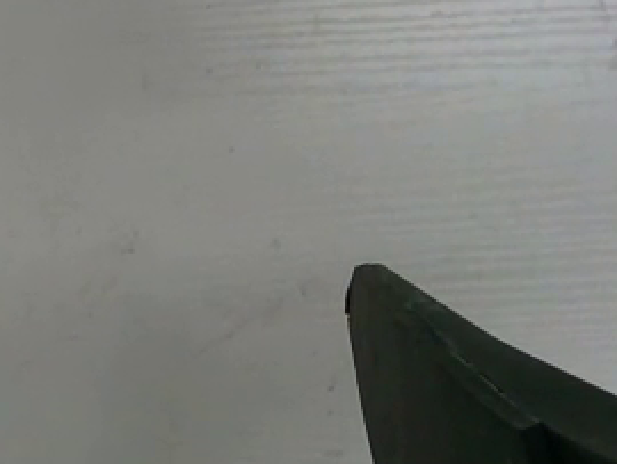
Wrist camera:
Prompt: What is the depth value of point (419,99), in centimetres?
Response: Depth: 31.4 centimetres.

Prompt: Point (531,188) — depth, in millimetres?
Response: Point (531,188) sits about 315 millimetres away.

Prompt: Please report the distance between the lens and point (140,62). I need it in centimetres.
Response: I'd say 31.6 centimetres.

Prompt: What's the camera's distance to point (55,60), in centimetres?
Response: That's 31.8 centimetres.

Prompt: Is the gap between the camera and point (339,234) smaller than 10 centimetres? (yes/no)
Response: no

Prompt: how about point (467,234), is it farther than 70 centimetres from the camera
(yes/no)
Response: no

